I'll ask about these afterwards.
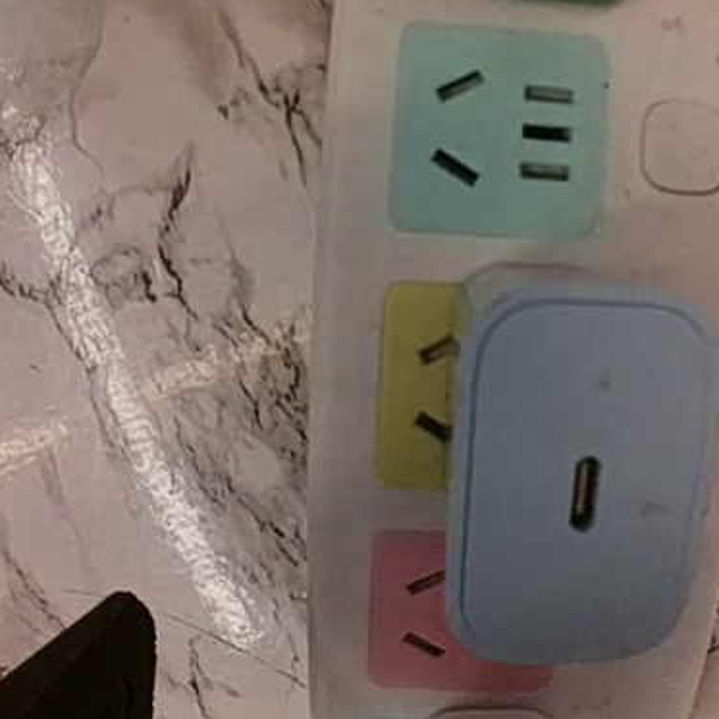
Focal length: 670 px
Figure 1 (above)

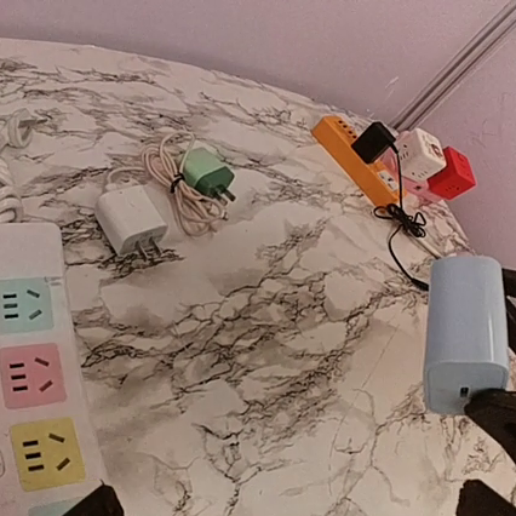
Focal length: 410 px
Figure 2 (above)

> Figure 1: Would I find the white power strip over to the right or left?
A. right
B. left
A.
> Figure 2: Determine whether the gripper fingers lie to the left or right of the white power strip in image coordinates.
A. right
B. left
A.
